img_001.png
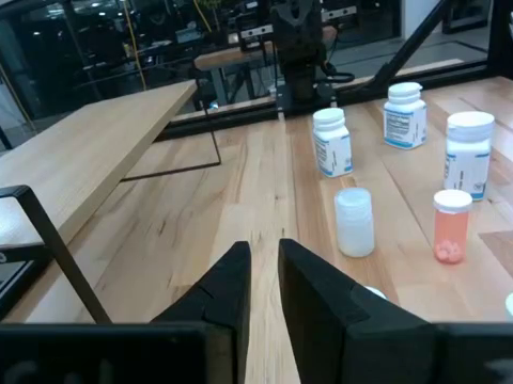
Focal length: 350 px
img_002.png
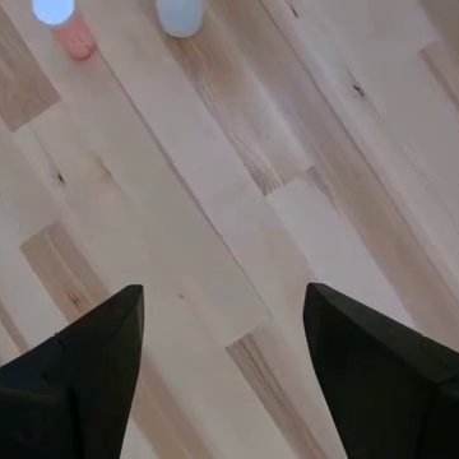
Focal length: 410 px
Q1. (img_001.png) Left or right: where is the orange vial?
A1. Right

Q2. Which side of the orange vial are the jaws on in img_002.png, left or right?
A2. Right

